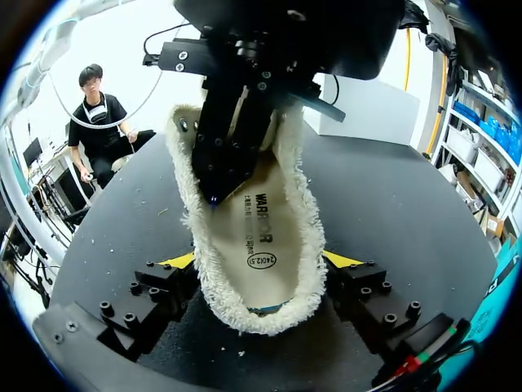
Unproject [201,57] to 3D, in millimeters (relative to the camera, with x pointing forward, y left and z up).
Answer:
(65, 32, 72)

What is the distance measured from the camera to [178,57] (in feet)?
0.209

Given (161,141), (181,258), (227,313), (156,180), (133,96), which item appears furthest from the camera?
(133,96)

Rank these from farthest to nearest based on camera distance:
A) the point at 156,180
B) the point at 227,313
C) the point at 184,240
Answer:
the point at 156,180, the point at 184,240, the point at 227,313

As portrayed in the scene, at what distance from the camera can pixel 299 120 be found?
105mm

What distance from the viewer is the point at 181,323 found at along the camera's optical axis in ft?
0.267

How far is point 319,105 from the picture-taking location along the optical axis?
0.098 metres

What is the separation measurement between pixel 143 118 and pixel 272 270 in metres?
1.870

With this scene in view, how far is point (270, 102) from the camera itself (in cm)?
8.9

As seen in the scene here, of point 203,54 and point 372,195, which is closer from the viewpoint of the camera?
point 203,54

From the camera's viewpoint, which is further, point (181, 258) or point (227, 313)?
point (181, 258)

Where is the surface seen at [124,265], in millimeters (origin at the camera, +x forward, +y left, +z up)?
(107, 122, -64)

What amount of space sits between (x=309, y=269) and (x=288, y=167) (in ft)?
0.201

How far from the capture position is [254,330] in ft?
0.191

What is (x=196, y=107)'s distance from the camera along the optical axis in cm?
11.0

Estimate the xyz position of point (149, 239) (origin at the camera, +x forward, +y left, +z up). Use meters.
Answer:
(0.132, 0.105, -0.043)

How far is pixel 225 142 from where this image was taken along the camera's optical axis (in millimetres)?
105

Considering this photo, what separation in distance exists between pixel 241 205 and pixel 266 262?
0.161ft

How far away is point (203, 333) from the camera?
79 mm

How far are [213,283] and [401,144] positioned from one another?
0.483 m

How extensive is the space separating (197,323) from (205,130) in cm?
12.5

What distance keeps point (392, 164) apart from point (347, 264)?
0.261 metres
